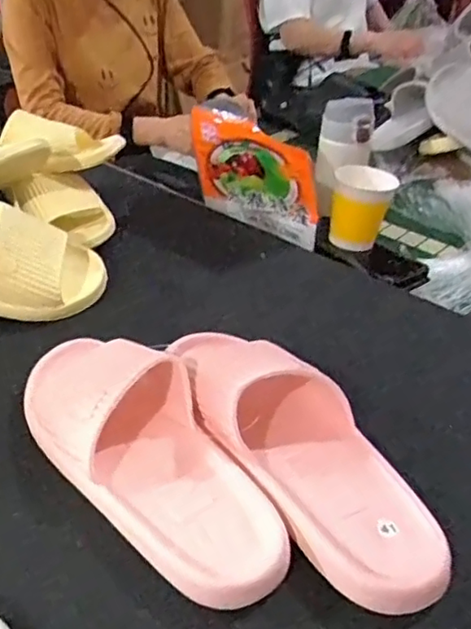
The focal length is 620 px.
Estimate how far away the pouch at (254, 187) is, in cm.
74.5
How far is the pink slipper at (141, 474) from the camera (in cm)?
43.0
